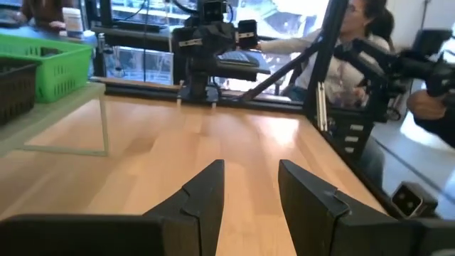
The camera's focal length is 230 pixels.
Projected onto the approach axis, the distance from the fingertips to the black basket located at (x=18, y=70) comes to 12.6 cm.
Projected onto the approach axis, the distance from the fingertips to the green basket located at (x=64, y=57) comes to 19.2 cm.
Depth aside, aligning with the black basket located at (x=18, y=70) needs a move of 21.2 cm to the left and 3.5 cm up.
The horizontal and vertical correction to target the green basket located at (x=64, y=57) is 21.1 cm to the left and 4.4 cm up.
